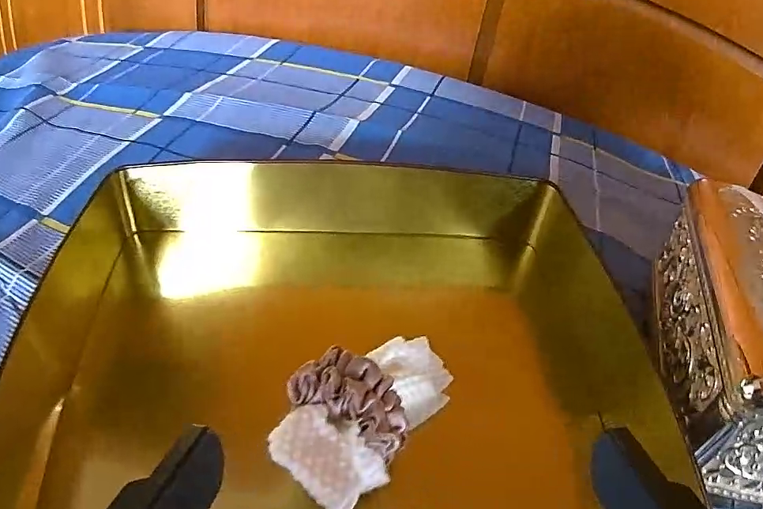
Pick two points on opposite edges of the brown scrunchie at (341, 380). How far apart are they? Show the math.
Real size: about 4.7 cm
Opposite edges: (302, 365), (406, 427)
Size in the image = sqrt((406 - 302)^2 + (427 - 365)^2) = 121 px
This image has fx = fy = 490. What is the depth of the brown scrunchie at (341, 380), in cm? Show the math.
Depth = focal length * real size / size in the image = 490 * 4.7 / 121 = 19.0 cm
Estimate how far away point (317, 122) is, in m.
0.393
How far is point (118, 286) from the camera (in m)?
0.246
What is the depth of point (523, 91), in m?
0.516
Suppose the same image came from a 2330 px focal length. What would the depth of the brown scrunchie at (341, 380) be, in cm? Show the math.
Depth = focal length * real size / size in the image = 2330 * 4.7 / 121 = 90.5 cm
